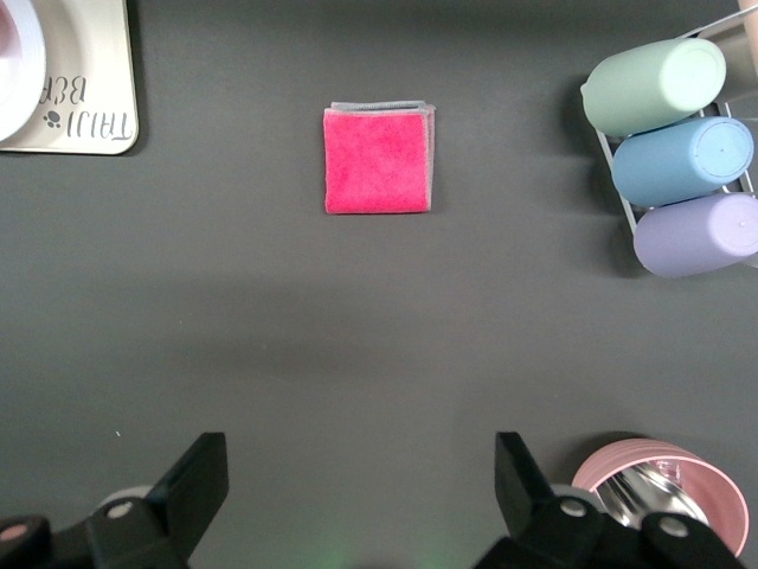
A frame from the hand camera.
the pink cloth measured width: 0.120m.
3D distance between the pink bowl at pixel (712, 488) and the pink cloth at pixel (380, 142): 0.560m.
